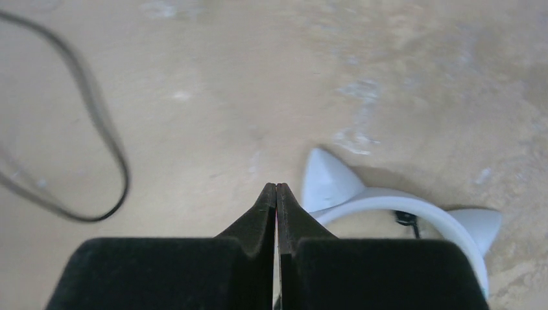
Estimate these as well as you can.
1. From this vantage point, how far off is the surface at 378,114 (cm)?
Approximately 21.8 centimeters
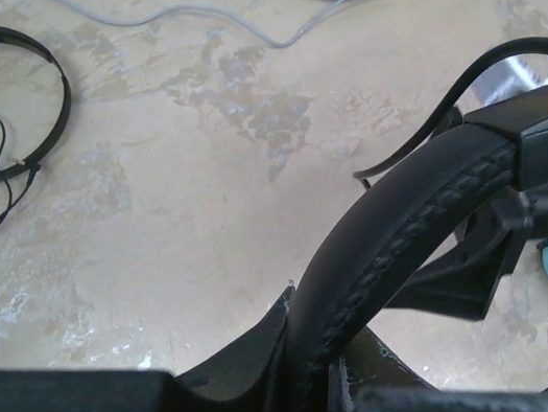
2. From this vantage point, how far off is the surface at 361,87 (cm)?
Approximately 55.7 centimeters
